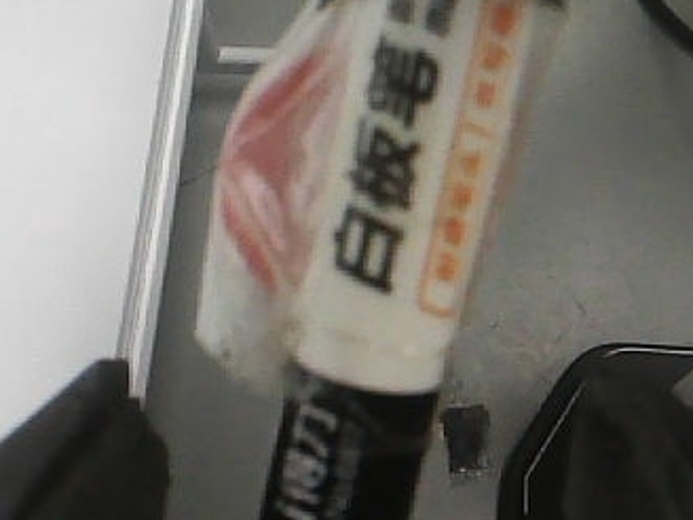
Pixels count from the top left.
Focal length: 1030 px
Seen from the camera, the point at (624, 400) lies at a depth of 11 cm.
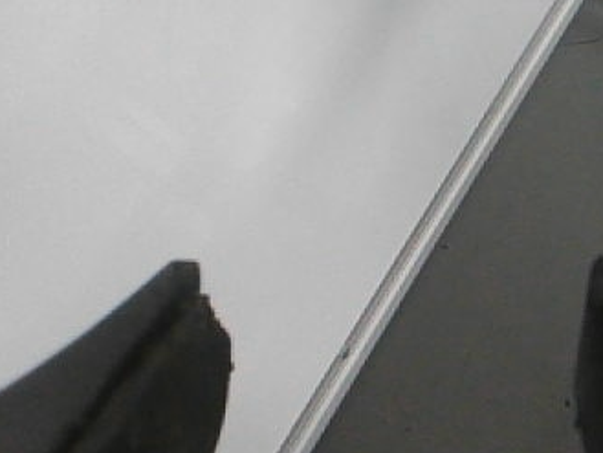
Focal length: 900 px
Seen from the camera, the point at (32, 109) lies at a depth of 34 cm.
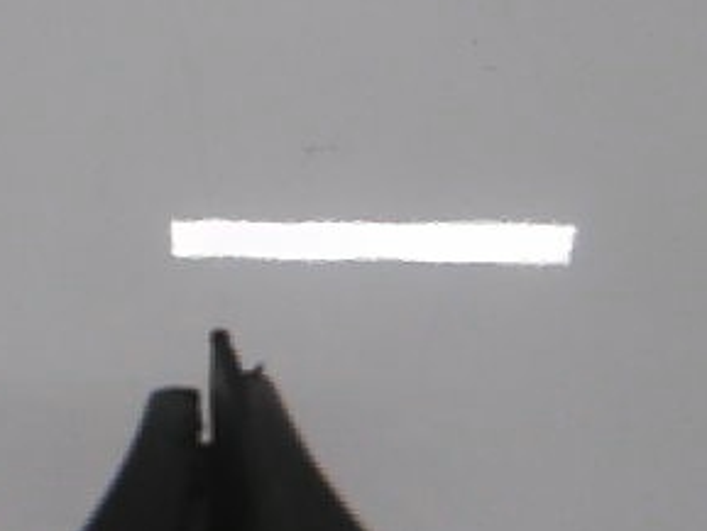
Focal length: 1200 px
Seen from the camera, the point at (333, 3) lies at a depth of 34 cm.
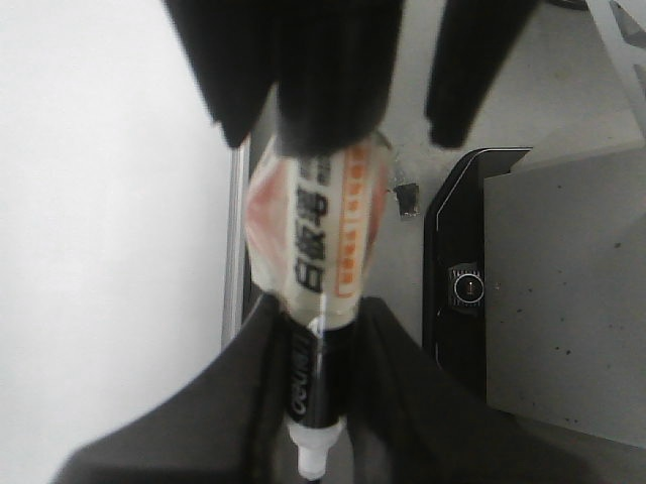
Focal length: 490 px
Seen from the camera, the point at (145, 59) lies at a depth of 33 cm.
